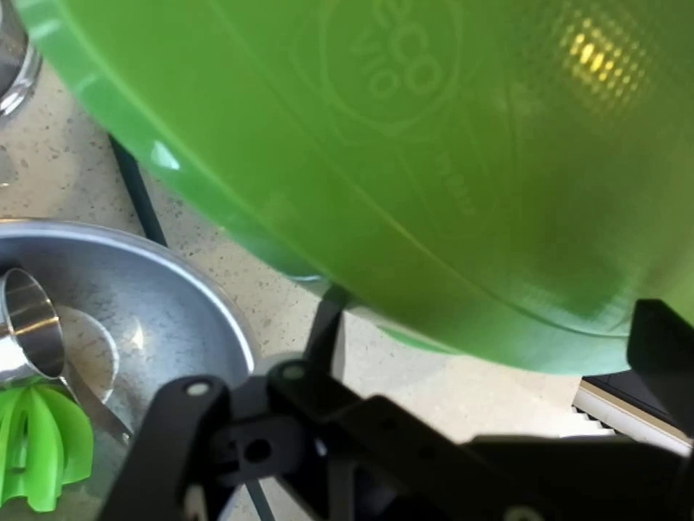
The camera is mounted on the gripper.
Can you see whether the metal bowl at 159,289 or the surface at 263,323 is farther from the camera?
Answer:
the surface at 263,323
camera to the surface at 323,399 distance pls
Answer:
approximately 10.5 centimeters
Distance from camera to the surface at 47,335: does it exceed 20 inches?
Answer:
no
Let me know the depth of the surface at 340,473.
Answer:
approximately 9.6 centimeters
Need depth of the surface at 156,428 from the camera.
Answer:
approximately 9.8 centimeters
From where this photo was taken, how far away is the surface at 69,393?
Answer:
approximately 26.3 centimeters
